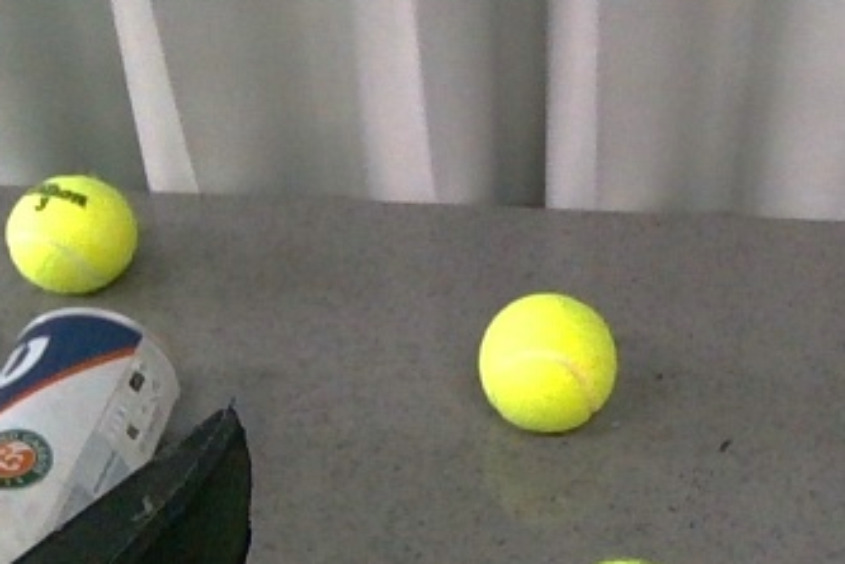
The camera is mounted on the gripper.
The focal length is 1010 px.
From the hand camera, give the tennis can @ 1,483's vertical offset from the gripper centerline.
=> 20.3 cm down.
What direction, left or right, puts the gripper in line with the tennis can @ 1,483?
=> Left.
Would the gripper still be short of the tennis can @ 1,483 after advancing 28 cm in the direction it points?
=> Nope.
